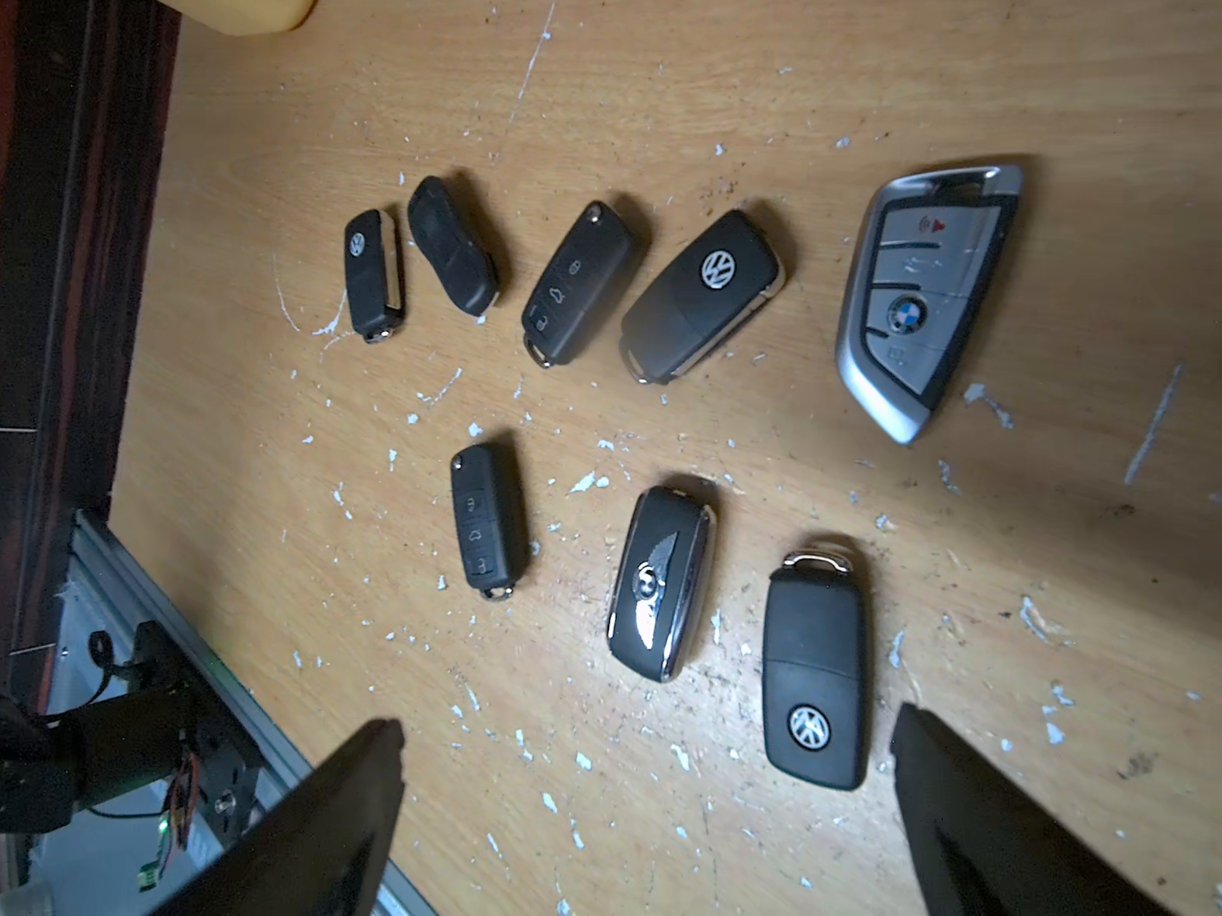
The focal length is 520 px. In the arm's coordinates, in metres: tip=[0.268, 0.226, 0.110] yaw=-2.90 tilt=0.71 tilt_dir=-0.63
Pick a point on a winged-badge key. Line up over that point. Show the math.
Winged-badge key: at (654, 580)
Where the gripper would land: (770, 626)
Error right in the picture ≈ -0.043 m
Error up in the picture ≈ 0.011 m
Picture right, in the arm's axes = (cos(yaw), sin(yaw)) = (cos(-2.90), sin(-2.90)) = (-0.971, -0.239)
Picture up, in the arm's axes = (-sin(yaw), cos(yaw)) = (0.239, -0.971)
Move = error right · picture right + error up · picture up = -0.043 · (-0.971, -0.239) + 0.011 · (0.239, -0.971) = (0.044, 0.000) m
Goal = tip + move = (0.268, 0.226) + (0.044, 0.000) = (0.312, 0.226) m
Length of the move = √(0.044² + 0.000²) = 0.044 m
Already lined up (within 0.02 m)? 0.044 ≥ 0.02, so no
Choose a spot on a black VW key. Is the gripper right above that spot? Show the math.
Black VW key: at (819, 678)
Where the gripper would land: (770, 626)
Error right in the picture ≈ 0.015 m
Error up in the picture ≈ -0.013 m
Picture right, in the arm's axes = (cos(yaw), sin(yaw)) = (cos(-2.90), sin(-2.90)) = (-0.971, -0.239)
Picture up, in the arm's axes = (-sin(yaw), cos(yaw)) = (0.239, -0.971)
Move = error right · picture right + error up · picture up = 0.015 · (-0.971, -0.239) + (-0.013) · (0.239, -0.971) = (-0.018, 0.009) m
Goal = tip + move = (0.268, 0.226) + (-0.018, 0.009) = (0.250, 0.235) m
Length of the move = √((-0.018)² + 0.009²) = 0.02012 m
Lined up (within 0.02 m)? 0.02012 ≥ 0.02, so no
